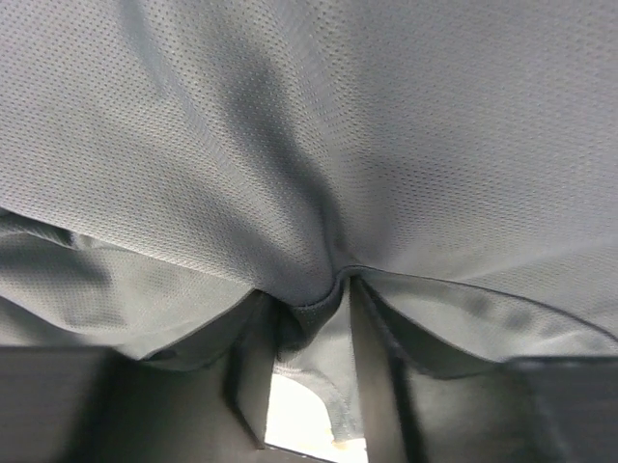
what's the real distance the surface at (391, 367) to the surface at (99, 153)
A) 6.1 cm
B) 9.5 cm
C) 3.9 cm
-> B) 9.5 cm
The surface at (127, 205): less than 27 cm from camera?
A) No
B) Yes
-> B) Yes
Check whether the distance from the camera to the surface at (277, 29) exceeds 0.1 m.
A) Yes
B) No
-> B) No
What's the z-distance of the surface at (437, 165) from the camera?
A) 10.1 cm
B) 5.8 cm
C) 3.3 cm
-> A) 10.1 cm
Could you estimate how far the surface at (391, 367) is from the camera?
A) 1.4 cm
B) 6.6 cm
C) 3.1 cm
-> B) 6.6 cm
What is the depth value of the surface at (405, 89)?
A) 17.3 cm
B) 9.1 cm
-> B) 9.1 cm
